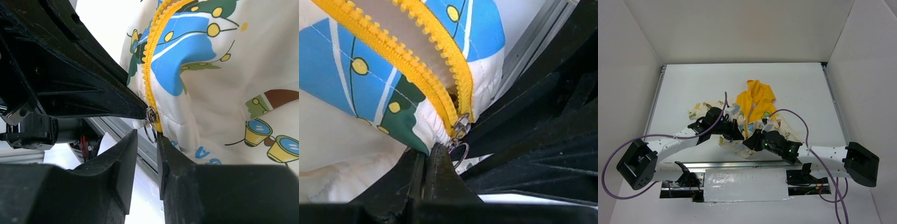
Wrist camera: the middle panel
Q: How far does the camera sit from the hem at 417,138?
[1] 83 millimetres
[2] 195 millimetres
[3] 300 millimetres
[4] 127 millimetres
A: [4] 127 millimetres
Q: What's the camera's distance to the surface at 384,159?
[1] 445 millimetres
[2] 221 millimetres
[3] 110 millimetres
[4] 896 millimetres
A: [2] 221 millimetres
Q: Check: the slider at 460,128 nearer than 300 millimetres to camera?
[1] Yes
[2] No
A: [1] Yes
